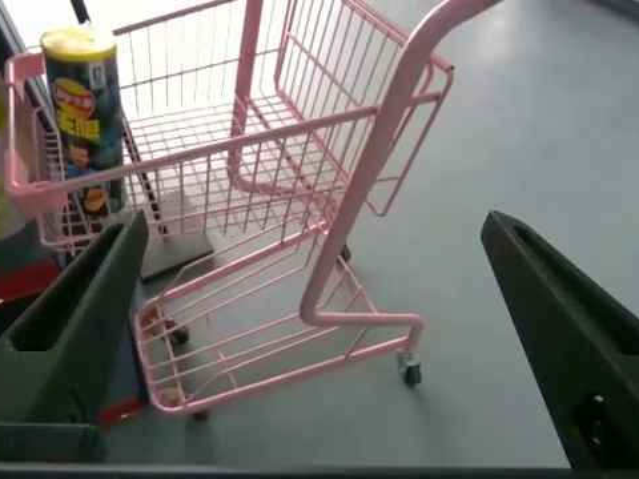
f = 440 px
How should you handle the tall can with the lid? Grip it gently around its sides and keep it upright so it isn't crushed or tipped.
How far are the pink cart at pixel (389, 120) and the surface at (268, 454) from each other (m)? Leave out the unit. 0.76
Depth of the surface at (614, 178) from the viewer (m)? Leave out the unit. 1.57
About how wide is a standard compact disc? A standard compact disc is about 12 cm across.
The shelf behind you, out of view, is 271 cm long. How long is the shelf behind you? 271 cm.
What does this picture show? It shows a pink wire shopping cart on a smooth grey surface, with a dark can with a yellow lid at the left and dark gripper fingers at the edges.
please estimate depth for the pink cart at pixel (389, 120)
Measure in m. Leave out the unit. 0.44
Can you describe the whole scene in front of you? A pink wire cart with an upper basket, a lower rack and small wheels stands on a plain grey surface. A dark, colourfully printed can with a yellow lid stands upright at the left, by the basket. My dark gripper fingers reach in from both sides of the view.
